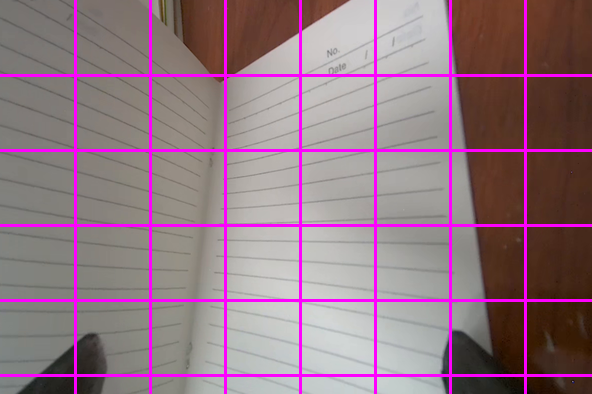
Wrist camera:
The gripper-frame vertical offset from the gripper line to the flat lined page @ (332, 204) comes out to 11 mm up.
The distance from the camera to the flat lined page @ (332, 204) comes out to 139 mm.
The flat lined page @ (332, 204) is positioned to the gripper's right.
